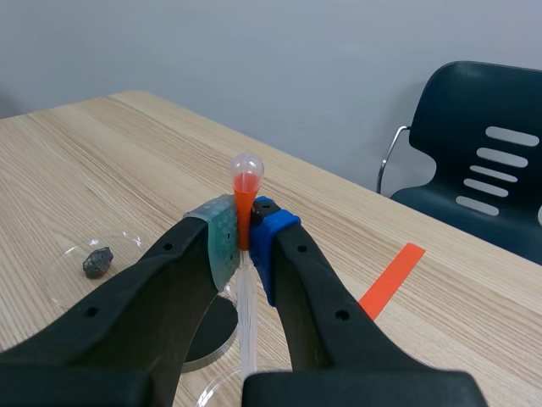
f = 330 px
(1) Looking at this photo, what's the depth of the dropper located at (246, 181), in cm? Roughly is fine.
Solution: 12 cm
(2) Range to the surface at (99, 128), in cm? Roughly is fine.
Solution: 57 cm
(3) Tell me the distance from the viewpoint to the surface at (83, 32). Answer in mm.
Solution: 885 mm
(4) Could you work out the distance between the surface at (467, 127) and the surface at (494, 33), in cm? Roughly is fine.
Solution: 21 cm
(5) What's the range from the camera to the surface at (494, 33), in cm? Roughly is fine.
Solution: 73 cm
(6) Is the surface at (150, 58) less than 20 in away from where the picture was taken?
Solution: no
